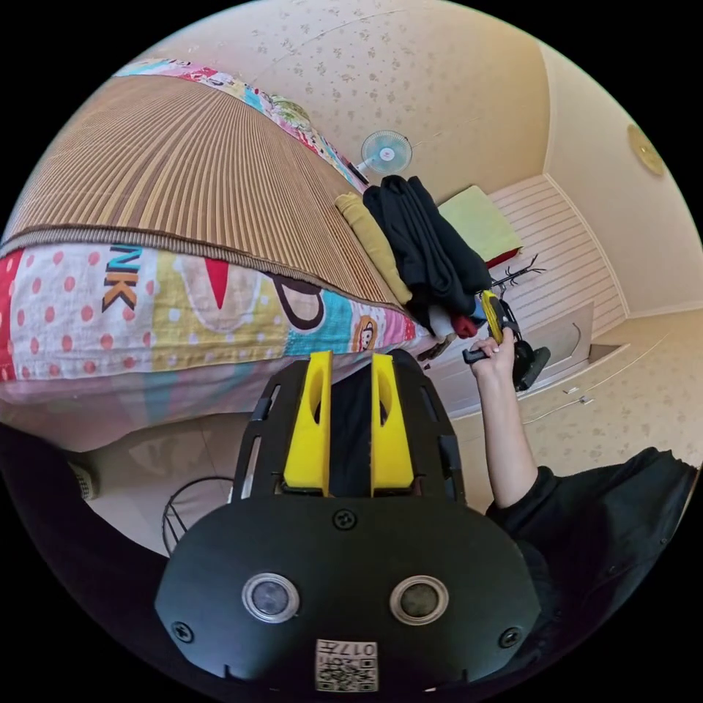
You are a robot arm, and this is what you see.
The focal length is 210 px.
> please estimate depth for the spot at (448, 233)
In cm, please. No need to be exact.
47
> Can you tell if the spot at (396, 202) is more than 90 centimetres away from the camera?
No
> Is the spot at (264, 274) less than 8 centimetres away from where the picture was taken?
No
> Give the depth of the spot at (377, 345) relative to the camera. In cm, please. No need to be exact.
39
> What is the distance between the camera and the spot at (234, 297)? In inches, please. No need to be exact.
6
